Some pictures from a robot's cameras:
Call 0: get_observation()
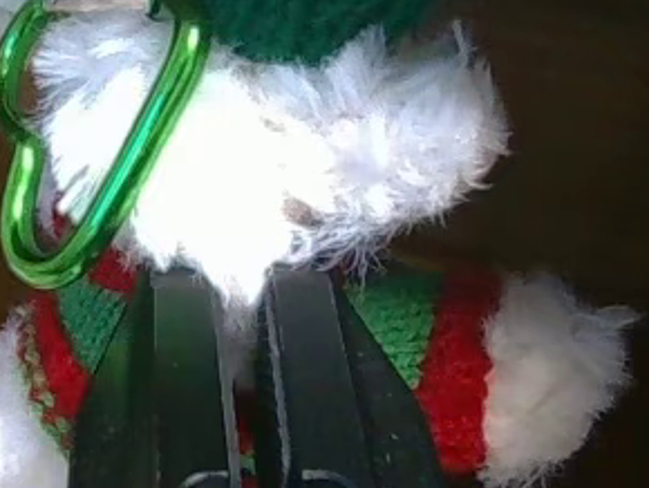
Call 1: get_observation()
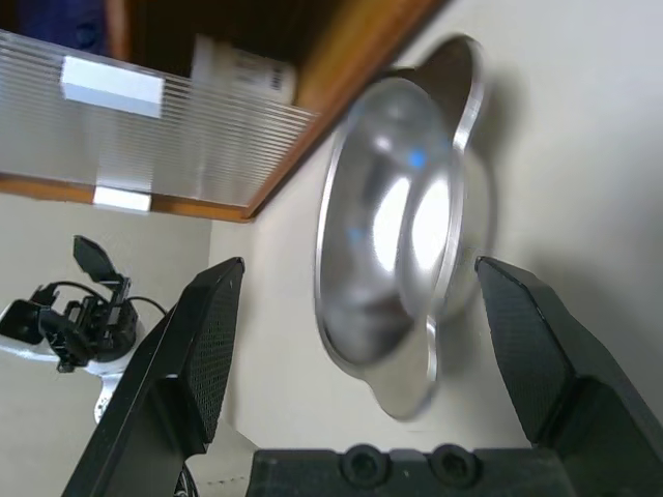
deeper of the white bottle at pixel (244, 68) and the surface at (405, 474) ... the white bottle at pixel (244, 68)
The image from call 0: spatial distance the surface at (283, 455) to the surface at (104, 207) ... 4.2 cm
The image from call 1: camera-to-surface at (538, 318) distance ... 7.9 cm
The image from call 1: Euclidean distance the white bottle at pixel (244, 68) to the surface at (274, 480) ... 41.2 cm
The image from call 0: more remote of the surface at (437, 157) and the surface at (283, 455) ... the surface at (437, 157)
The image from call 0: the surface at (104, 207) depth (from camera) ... 10.5 cm
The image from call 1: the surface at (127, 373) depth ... 6.9 cm
